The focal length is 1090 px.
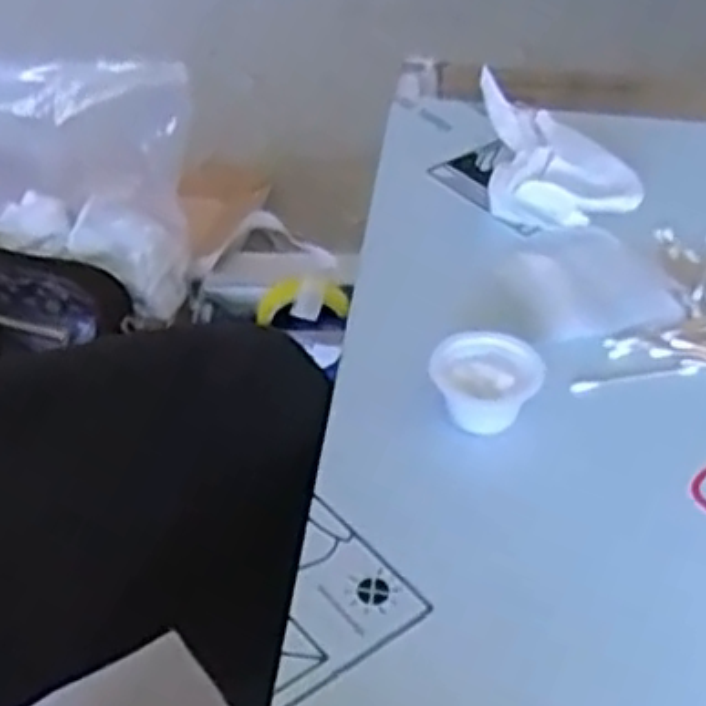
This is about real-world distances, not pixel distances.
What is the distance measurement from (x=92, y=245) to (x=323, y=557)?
0.744 m

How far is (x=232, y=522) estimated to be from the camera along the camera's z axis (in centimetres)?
62.6

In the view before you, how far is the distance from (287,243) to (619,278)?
0.745m

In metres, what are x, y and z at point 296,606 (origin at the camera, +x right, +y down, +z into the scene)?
(-0.024, 0.106, 0.454)

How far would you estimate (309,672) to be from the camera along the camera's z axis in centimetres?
43.0

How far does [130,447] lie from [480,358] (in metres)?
0.213

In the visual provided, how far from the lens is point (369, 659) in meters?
0.435

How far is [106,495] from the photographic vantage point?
634mm

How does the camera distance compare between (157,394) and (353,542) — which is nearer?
(353,542)

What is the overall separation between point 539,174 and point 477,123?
0.112 m

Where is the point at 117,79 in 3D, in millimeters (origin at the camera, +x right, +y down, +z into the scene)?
(-217, -252, 1038)

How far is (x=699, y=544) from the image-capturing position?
0.487 meters

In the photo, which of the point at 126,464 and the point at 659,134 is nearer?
the point at 126,464

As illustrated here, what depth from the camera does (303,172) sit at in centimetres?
170.7

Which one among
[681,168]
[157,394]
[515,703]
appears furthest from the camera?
[681,168]

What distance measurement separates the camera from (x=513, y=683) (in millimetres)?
445

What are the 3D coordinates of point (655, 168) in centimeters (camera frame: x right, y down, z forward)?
(21.4, -13.0, 77.0)

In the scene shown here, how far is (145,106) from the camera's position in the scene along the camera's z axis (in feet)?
3.451

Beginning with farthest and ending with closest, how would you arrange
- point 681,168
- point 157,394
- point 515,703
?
point 681,168 > point 157,394 > point 515,703

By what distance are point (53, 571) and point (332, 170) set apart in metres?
1.135

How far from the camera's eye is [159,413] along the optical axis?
61.3cm

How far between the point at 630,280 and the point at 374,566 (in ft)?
0.809

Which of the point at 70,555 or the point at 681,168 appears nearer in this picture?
the point at 70,555
